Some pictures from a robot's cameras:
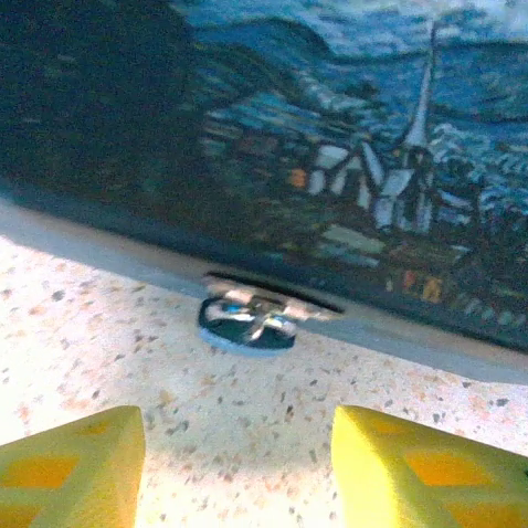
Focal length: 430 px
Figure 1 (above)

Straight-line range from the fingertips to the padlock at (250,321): 0.023 meters.
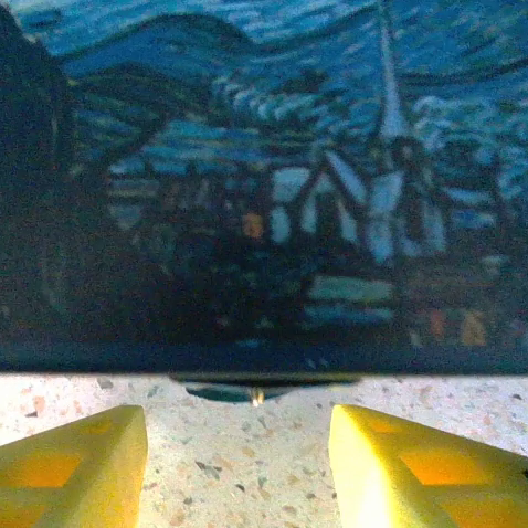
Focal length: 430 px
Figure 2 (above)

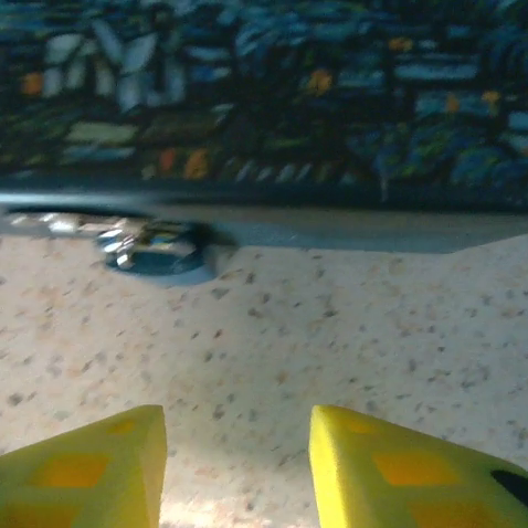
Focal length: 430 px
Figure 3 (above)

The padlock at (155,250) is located 0.042 meters from the end effector's fingertips.
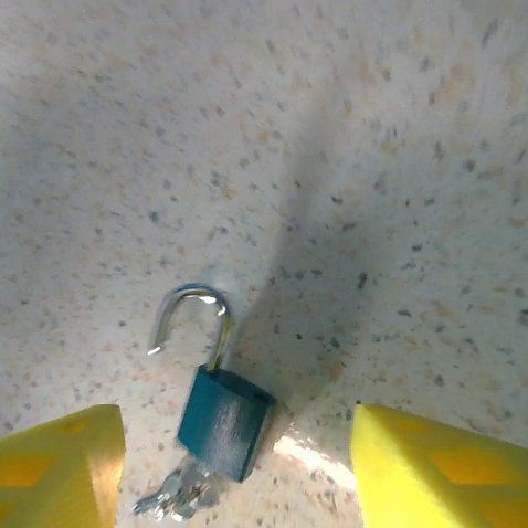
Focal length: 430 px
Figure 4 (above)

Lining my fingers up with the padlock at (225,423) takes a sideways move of 0.003 meters to the left.
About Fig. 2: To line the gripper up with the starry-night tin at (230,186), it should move 0.001 meters to the left and 0.060 meters up.
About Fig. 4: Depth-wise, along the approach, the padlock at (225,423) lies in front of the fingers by 0.019 meters.
